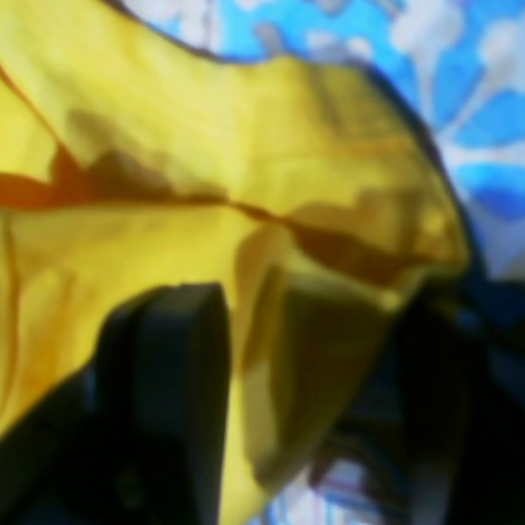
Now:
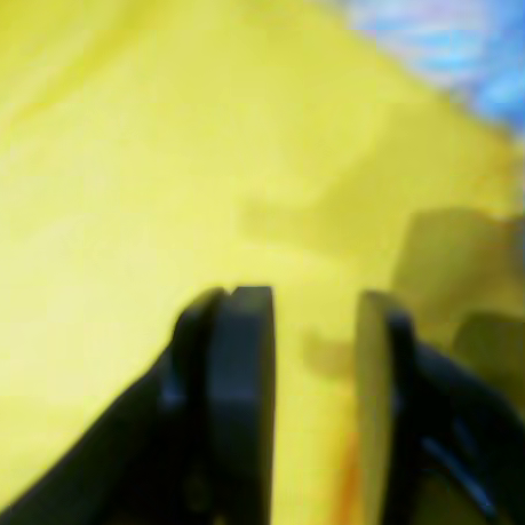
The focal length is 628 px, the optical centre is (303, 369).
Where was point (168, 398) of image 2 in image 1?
on the gripper
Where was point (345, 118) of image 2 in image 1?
out of view
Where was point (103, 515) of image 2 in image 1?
on the gripper
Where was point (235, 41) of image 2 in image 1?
out of view
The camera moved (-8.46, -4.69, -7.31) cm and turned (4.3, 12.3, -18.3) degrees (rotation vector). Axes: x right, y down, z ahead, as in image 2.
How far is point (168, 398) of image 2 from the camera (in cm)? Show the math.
Match in image 1: it moves with the camera, so can't triangulate
Depth by eye ≈ 8.7 cm
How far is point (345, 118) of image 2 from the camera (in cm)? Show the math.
Match in image 1: out of view, so can't triangulate
Depth by eye ≈ 20.8 cm
